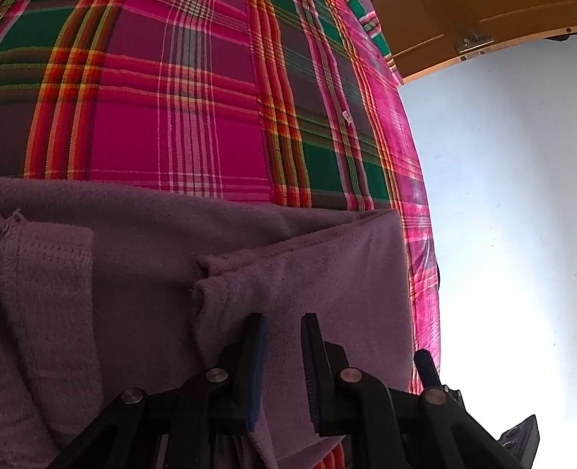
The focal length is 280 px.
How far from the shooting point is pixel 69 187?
70 mm

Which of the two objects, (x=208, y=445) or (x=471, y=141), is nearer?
(x=208, y=445)

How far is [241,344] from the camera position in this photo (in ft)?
0.327

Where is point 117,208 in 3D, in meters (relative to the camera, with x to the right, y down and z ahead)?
(-0.060, -0.010, 0.083)

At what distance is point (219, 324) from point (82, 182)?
7.3cm

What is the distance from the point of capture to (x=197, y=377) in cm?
7.7

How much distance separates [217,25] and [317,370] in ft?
0.690

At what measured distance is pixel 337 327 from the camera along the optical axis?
0.148 meters

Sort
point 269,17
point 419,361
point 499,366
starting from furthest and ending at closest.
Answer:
point 499,366 > point 419,361 > point 269,17

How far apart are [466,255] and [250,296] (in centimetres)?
134.1

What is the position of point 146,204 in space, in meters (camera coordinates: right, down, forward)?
(-0.051, -0.011, 0.090)

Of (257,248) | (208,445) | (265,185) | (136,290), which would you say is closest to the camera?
(208,445)

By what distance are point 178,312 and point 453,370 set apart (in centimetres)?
157.9

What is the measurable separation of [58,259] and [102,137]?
67 mm

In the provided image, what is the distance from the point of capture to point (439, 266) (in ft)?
4.038

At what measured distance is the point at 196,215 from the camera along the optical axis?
4.13 inches

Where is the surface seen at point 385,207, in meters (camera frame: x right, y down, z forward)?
(0.089, -0.026, 0.245)

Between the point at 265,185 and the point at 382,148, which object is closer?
the point at 265,185

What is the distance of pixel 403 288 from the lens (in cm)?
18.2

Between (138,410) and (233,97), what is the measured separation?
0.158m

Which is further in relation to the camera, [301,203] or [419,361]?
[419,361]

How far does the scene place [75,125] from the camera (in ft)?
0.279

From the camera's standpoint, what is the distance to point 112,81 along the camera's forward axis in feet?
0.319
